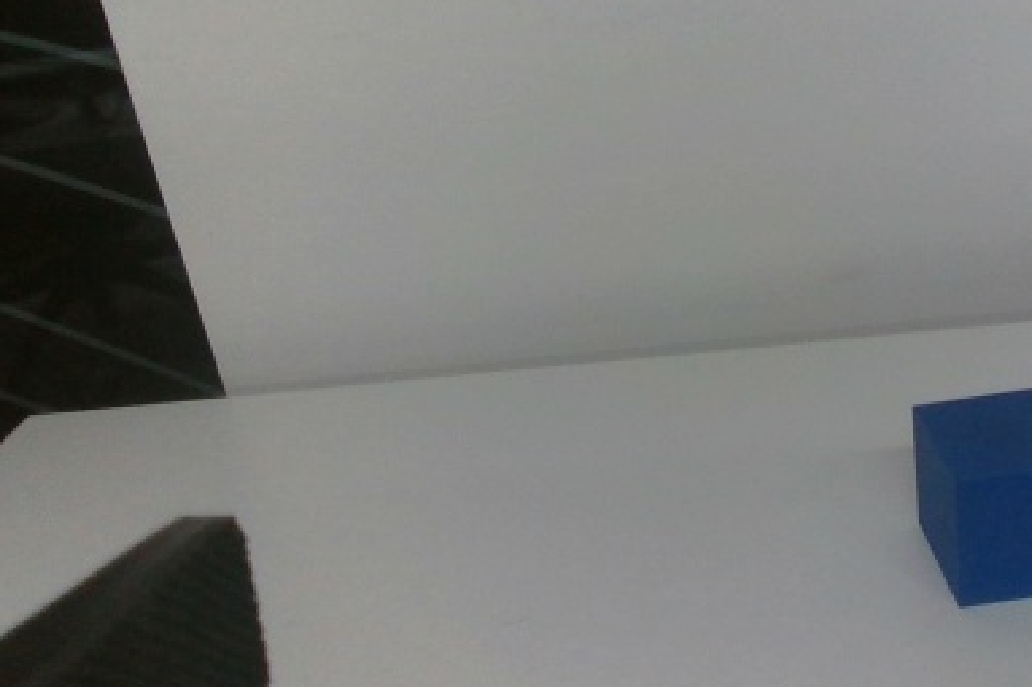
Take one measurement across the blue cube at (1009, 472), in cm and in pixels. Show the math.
Physical span ≈ 6.9 cm
Edge pixels: (998, 393), (1028, 595)
Span in pixels = sqrt((1028 - 998)^2 + (595 - 393)^2) = 204 px
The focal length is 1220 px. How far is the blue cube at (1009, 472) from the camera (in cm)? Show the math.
Depth = focal length * physical span / span in pixels = 1220 * 6.9 / 204 = 41.3 cm
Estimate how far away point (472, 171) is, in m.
0.590
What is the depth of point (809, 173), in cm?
59.4
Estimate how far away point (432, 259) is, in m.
0.608
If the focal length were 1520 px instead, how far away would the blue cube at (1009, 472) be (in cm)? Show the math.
Depth = focal length * physical span / span in pixels = 1520 * 6.9 / 204 = 51.4 cm
